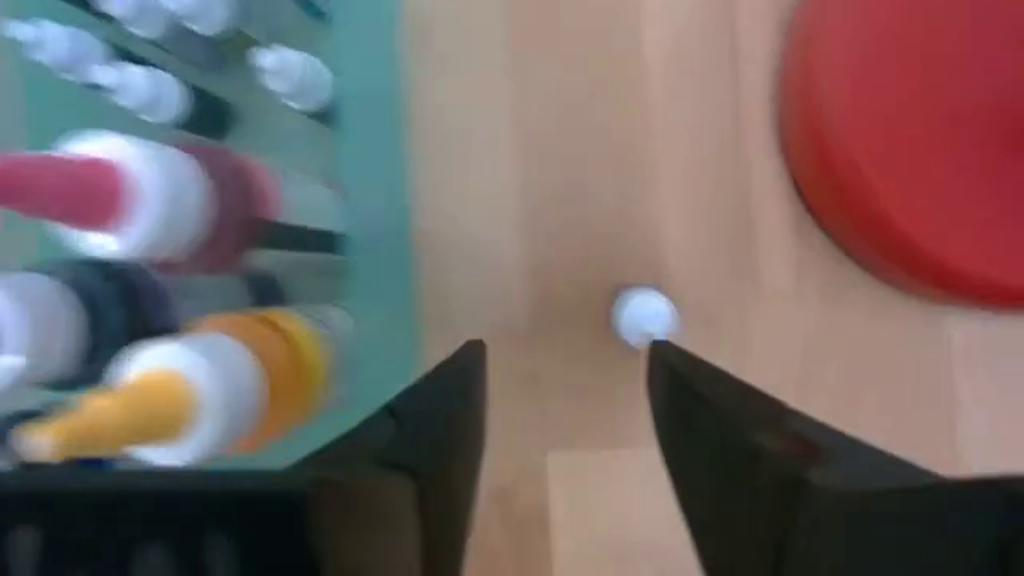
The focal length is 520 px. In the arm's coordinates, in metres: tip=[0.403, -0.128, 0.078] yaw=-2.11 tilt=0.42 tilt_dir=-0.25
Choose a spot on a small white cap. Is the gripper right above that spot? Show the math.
Small white cap: at (645, 314)
Going straight down, the gripper lands at: (568, 347)
Error right in the image ≈ 0.024 m
Error up in the image ≈ 0.013 m
Image right, in the arm's axes = (cos(yaw), sin(yaw)) = (cos(-2.11), sin(-2.11)) = (-0.513, -0.858)
Image up, in the arm's axes = (-sin(yaw), cos(yaw)) = (0.858, -0.513)
Move = error right × image right + error up × image up = 0.024 × (-0.513, -0.858) + 0.013 × (0.858, -0.513) = (-0.001, -0.027) m
Goal = tip + move = (0.403, -0.128) + (-0.001, -0.027) = (0.402, -0.155) m
Length of the move = √((-0.001)² + (-0.027)²) = 0.027 m
Lined up (within 0.02 m)? 0.027 ≥ 0.02, so no
